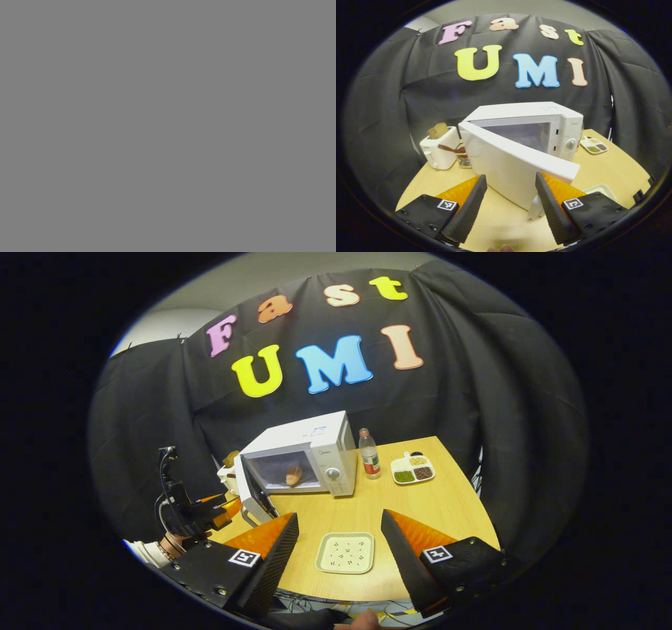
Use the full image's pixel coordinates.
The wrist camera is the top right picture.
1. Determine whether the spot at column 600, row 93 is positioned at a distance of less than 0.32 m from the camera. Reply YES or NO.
NO
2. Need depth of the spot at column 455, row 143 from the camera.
It's roughly 0.61 m from the lens.
